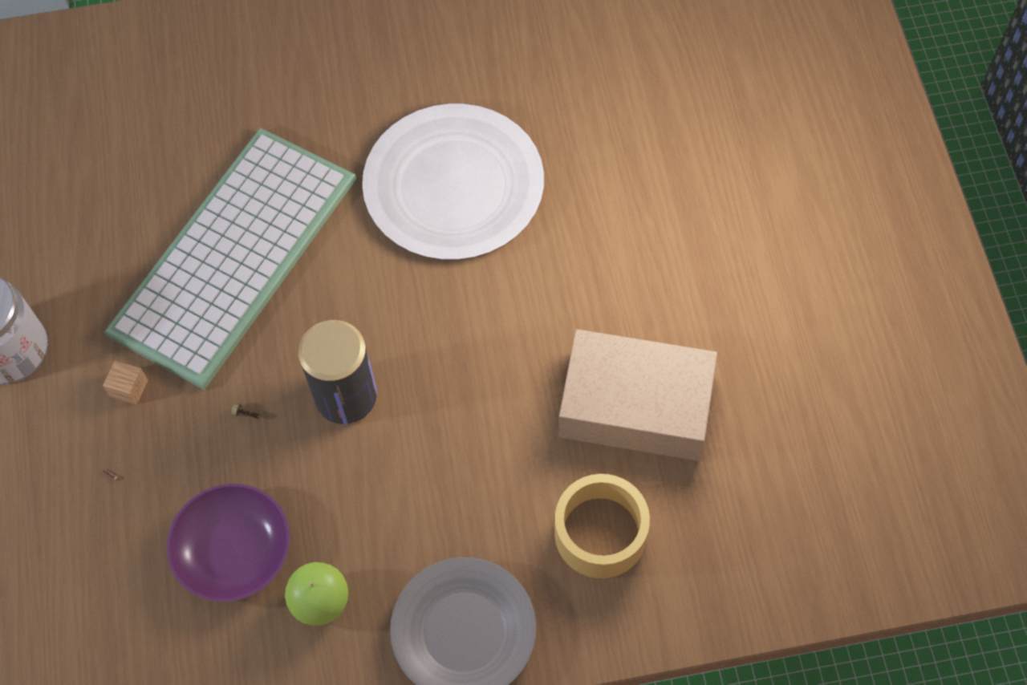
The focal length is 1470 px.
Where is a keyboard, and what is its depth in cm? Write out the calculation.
Position in the image: (230, 257)
Edge pixels: (153, 362), (305, 150)
Size in pixels = √((305 - 153)² + (362 - 150)²) = 261 px
True size ≈ 30.1 cm
Distance = focal length × true size / size in pixels = 1470 × 30.1 / 261 = 169.5 cm
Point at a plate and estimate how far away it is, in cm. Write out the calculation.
Position in the image: (463, 625)
Edge pixels: (391, 621), (535, 621)
Size in pixels = 535 - 391 = 144 px
True size ≈ 14.1 cm
Distance = focal length × true size / size in pixels = 1470 × 14.1 / 144 = 143.9 cm
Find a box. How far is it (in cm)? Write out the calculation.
Position in the image: (637, 395)
Edge pixels: (565, 382), (708, 406)
Size in pixels = √((708 - 565)² + (406 - 382)²) = 145 px
True size ≈ 14.7 cm
Distance = focal length × true size / size in pixels = 1470 × 14.7 / 145 = 149.0 cm
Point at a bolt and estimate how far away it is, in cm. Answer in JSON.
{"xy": [239, 410], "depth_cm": 154.3}
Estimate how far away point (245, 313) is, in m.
1.587
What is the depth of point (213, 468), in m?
1.526
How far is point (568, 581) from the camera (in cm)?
146.7
